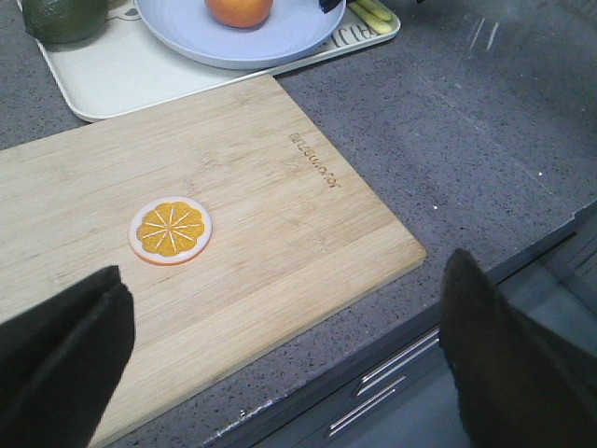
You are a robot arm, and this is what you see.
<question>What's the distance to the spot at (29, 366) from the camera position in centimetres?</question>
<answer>The depth is 6.9 cm.</answer>
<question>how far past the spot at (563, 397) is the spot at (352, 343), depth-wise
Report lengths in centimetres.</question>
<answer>The spot at (352, 343) is farther by 23.6 cm.</answer>
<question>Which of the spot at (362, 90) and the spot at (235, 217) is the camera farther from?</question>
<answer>The more distant is the spot at (362, 90).</answer>
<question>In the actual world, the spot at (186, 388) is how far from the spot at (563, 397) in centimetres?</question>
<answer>Straight line: 23.9 cm.</answer>
